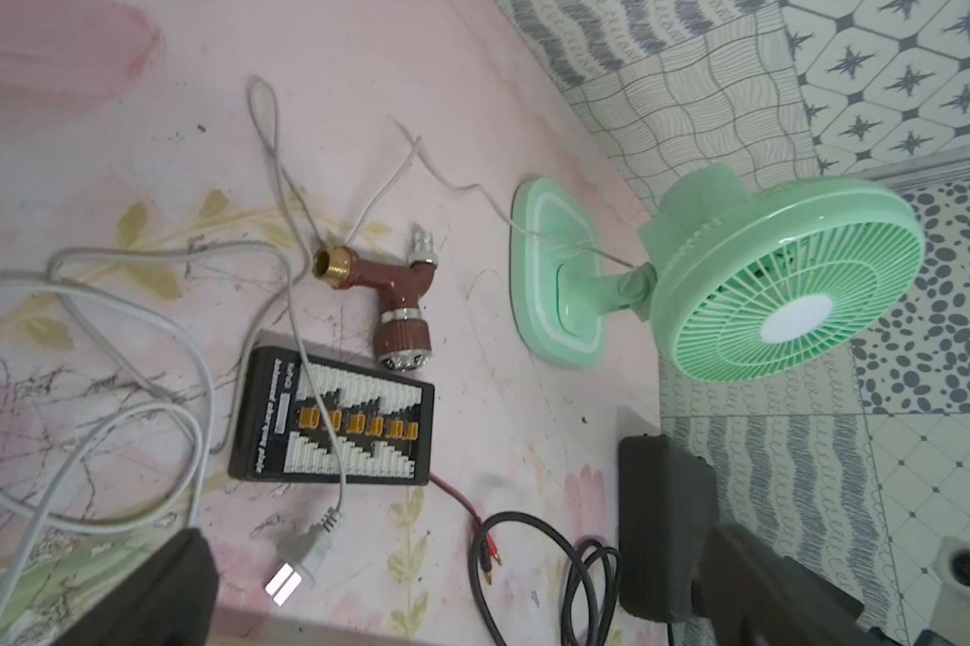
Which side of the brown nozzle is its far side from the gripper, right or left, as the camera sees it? left
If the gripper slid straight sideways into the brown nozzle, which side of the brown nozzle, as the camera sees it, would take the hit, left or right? right
